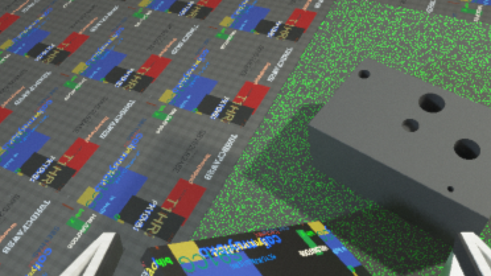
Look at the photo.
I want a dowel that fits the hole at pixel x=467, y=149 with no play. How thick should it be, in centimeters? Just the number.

2

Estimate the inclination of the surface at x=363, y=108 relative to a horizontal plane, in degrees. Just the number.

0

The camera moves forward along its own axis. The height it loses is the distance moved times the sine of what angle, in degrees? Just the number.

53

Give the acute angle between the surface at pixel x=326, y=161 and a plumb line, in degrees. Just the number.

0

